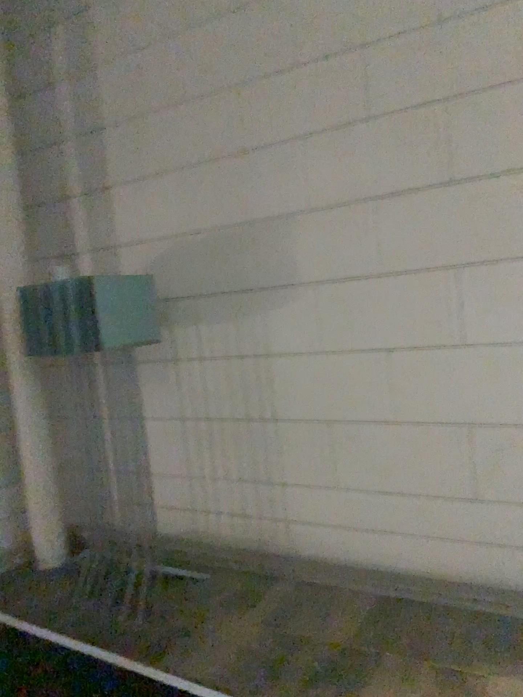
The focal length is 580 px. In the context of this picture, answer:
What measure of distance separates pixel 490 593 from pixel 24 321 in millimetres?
2824

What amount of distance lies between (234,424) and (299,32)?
229 cm

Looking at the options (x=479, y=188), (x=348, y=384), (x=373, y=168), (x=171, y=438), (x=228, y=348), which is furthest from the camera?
(x=171, y=438)

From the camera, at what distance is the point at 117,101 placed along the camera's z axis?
381 cm

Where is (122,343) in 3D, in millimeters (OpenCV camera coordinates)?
(-763, 12, 3211)

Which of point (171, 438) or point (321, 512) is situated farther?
point (171, 438)

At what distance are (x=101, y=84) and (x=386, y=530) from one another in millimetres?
3336

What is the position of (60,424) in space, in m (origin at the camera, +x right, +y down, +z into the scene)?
(-1.45, 0.61, 4.18)

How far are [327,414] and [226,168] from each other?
157cm

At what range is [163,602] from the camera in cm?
312

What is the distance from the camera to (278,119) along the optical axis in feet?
10.7

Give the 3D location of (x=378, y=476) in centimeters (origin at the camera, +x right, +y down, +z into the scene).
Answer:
(65, 75, 320)

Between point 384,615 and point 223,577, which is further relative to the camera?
point 223,577

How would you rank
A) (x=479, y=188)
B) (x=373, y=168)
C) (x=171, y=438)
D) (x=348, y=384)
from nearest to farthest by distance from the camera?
(x=479, y=188) < (x=373, y=168) < (x=348, y=384) < (x=171, y=438)

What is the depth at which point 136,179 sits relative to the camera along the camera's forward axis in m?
3.81

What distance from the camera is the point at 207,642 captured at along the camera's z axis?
2.71m

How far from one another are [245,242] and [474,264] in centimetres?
131

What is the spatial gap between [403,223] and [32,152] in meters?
2.82

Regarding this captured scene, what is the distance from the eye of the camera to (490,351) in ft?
9.28

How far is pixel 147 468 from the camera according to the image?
402 centimetres

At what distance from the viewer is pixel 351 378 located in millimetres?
3215

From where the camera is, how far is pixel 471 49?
2.72m
